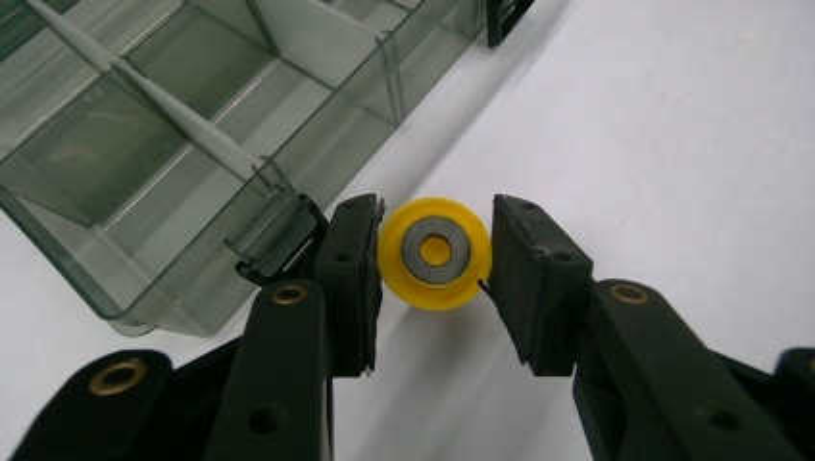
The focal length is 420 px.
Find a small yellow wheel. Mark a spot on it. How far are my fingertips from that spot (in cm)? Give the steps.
Where the fingertips would meet: pixel (444, 237), depth ≈ 11.2 cm
Small yellow wheel: pixel (433, 237), depth ≈ 9.7 cm
Forward = object depth - fingertip depth = 9.7 - 11.2 = -1.5 cm
Right of the fingertips ≈ -0.4 cm
Down from the fingertips ≈ 0.0 cm
Distance = sqrt(forward^2 + right^2 + down^2) = sqrt((-1.5)^2 + (-0.4)^2 + 0.0^2) = 1.6 cm
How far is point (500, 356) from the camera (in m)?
0.120
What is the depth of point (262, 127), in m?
0.158
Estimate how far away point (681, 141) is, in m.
0.140
